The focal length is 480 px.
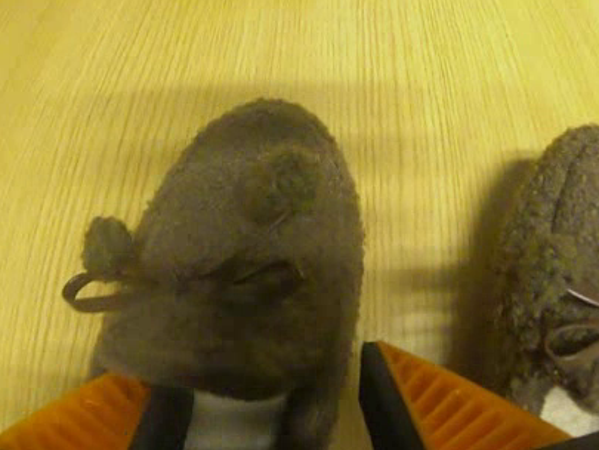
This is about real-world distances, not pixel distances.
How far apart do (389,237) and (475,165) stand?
0.058 meters

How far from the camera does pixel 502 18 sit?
253mm

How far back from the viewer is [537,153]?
0.216m

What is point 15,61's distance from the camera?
26.8 centimetres

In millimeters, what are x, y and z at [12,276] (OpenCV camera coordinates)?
(-142, 34, 212)

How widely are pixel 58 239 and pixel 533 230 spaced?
8.20 inches

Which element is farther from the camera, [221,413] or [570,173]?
[570,173]

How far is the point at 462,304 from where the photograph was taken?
0.632 feet

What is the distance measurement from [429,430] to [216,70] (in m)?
0.227

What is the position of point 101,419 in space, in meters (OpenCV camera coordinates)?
(-0.048, 0.057, 0.105)

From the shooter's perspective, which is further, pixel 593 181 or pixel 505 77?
pixel 505 77

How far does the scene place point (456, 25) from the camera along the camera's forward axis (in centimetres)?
25.2

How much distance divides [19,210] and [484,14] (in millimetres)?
298

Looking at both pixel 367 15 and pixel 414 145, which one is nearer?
pixel 414 145

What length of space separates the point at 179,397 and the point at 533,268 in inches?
4.49

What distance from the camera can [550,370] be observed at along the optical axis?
4.94 inches

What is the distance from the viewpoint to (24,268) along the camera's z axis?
21.3 centimetres

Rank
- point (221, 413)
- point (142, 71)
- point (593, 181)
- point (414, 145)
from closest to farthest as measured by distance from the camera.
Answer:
point (221, 413) < point (593, 181) < point (414, 145) < point (142, 71)

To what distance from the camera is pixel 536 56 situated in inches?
9.47

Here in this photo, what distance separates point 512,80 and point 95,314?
0.249m

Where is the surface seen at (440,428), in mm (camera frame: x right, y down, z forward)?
(33, 56, 102)

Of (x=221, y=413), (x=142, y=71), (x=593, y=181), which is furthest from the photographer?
(x=142, y=71)

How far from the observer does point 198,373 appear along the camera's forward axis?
0.406 feet
